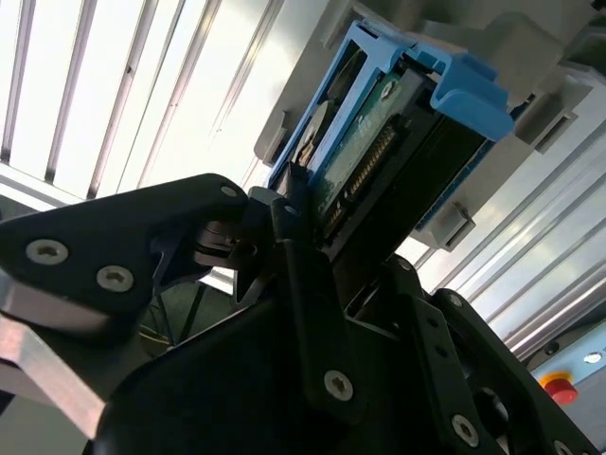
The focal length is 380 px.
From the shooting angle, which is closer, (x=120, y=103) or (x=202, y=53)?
(x=202, y=53)

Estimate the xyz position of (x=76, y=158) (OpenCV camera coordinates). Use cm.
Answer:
(-20.6, -6.1, 34.1)

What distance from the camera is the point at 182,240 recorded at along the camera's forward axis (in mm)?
98

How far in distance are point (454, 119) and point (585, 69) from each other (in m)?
0.238

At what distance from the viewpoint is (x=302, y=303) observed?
7.9 centimetres

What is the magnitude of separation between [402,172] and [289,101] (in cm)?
21.9

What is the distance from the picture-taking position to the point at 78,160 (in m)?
0.342

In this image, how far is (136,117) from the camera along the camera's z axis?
1.049ft

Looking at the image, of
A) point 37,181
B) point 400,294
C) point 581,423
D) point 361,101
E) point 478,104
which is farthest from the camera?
point 581,423

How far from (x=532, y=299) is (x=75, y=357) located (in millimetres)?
460

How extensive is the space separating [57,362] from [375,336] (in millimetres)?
66

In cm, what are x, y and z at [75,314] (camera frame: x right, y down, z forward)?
(-3.8, 1.5, 6.2)

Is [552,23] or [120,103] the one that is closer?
[552,23]

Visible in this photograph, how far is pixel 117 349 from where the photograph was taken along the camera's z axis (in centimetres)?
6.6

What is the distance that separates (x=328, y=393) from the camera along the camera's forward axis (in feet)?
0.204

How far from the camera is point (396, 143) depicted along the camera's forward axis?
0.102m

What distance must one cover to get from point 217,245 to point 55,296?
0.049 metres

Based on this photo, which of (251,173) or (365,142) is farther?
(251,173)

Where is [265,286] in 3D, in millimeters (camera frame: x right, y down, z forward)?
(-9, 16, 96)

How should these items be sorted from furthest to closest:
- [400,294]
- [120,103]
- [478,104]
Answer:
[120,103] > [400,294] > [478,104]

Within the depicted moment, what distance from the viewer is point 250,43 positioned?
0.286 meters

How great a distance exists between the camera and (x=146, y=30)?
0.284 m

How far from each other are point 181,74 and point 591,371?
515 mm
